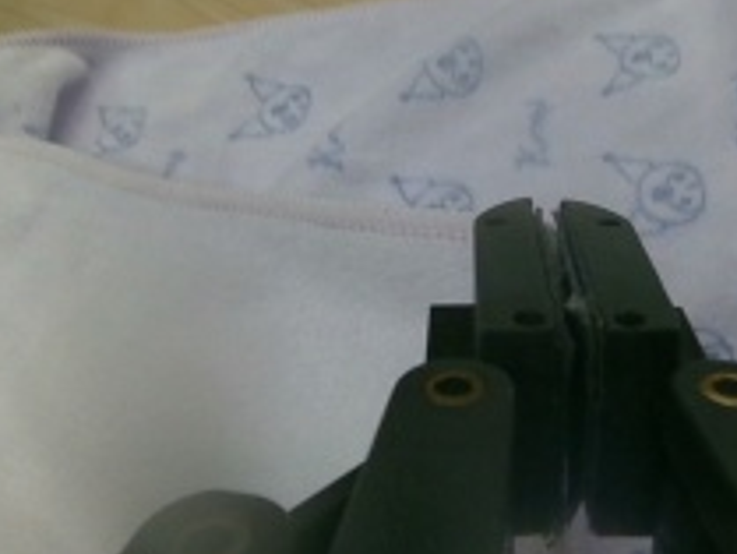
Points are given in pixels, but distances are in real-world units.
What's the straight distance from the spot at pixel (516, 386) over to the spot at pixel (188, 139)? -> 18.7 cm
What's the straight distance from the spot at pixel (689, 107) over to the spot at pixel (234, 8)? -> 19.0 cm
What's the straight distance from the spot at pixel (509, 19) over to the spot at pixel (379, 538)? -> 19.4 cm
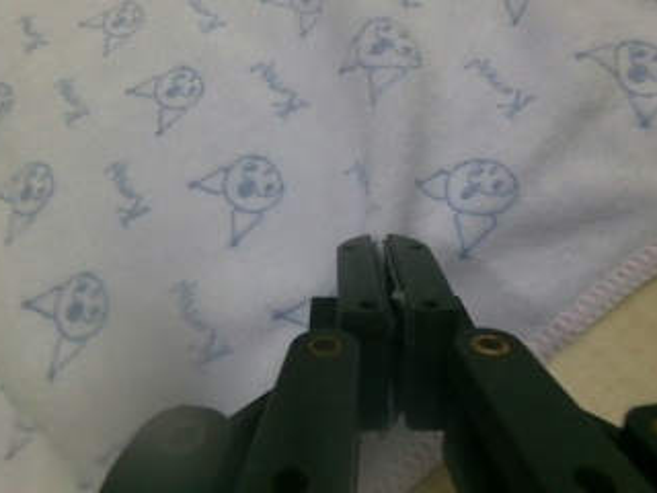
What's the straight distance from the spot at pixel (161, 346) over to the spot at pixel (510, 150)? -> 12.1 cm
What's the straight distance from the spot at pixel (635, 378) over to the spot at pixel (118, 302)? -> 15.1 cm
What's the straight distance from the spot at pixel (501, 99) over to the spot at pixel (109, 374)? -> 15.4 cm
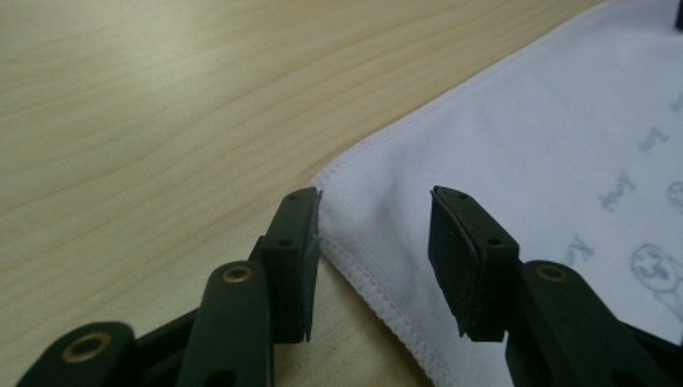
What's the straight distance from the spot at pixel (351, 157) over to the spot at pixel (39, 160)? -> 10.7 cm
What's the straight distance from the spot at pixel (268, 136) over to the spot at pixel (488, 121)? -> 11.1 cm
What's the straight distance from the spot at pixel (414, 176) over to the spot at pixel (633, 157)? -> 13.6 cm
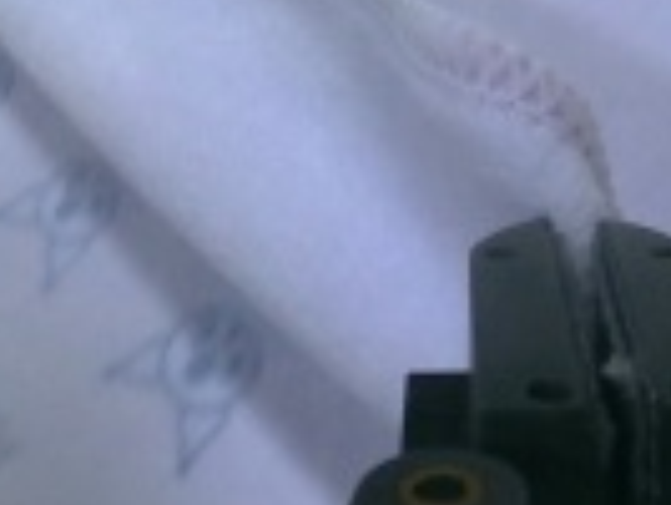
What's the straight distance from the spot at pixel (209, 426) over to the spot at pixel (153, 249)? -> 3.9 cm
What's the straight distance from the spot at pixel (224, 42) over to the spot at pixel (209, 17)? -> 0.7 cm
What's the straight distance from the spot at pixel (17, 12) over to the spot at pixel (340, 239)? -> 9.3 cm
